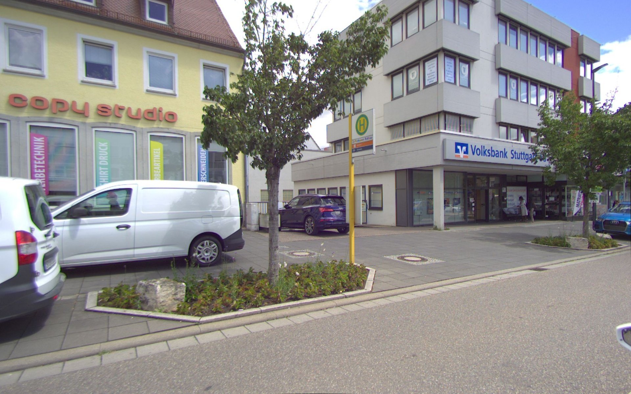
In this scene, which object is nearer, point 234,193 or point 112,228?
point 112,228

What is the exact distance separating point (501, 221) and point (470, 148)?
5.80m

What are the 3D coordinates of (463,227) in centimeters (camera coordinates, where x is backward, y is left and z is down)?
(-1524, -685, 126)

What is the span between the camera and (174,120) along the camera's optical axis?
13143 mm

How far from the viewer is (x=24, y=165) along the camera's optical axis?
1072 centimetres

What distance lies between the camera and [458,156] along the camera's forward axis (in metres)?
15.4

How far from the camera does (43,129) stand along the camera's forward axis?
36.2 ft

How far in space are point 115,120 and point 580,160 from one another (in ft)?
59.6

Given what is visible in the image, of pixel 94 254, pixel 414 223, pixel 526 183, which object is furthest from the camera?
pixel 526 183

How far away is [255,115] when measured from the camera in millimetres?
5178

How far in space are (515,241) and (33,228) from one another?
1317 centimetres

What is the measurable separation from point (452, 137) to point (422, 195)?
3788mm

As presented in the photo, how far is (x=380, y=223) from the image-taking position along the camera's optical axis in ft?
59.2

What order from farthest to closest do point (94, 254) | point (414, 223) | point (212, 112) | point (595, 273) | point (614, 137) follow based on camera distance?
point (414, 223), point (614, 137), point (595, 273), point (94, 254), point (212, 112)

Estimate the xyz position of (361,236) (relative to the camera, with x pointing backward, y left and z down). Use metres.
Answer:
(-11.82, -1.57, 1.31)

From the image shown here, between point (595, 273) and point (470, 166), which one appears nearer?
point (595, 273)

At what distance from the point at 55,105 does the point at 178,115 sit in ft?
13.0

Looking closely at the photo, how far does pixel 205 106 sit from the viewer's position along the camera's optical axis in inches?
194

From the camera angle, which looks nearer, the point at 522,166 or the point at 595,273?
the point at 595,273

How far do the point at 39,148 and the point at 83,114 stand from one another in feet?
5.81

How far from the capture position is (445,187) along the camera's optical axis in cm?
1877

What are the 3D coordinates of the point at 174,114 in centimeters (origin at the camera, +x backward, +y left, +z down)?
(-1312, 584, -332)

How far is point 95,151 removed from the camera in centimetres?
1177
